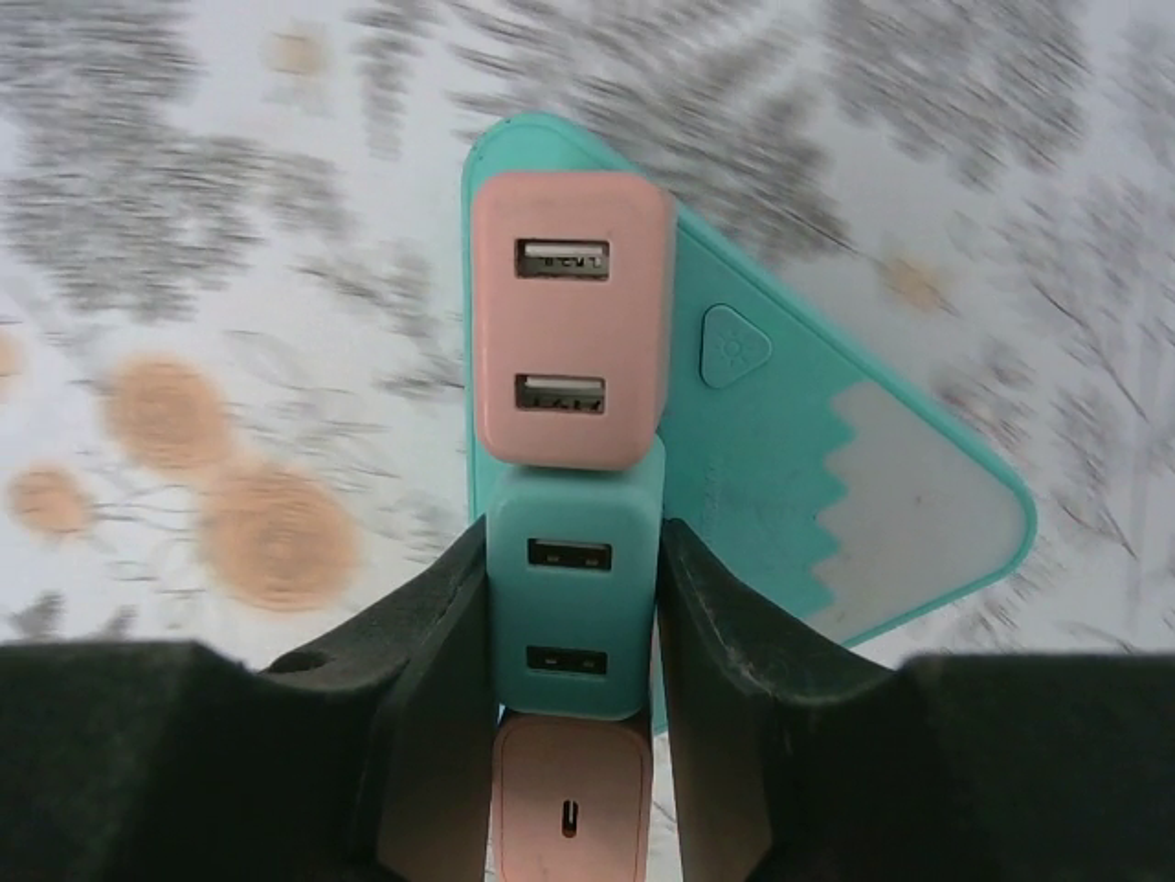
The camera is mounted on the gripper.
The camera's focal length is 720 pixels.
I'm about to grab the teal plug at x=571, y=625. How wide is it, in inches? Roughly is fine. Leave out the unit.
1
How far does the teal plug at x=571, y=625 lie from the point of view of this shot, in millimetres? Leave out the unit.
111
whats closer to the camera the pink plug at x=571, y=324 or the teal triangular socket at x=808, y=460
pink plug
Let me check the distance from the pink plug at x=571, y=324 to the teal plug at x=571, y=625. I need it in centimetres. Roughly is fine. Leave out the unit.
5
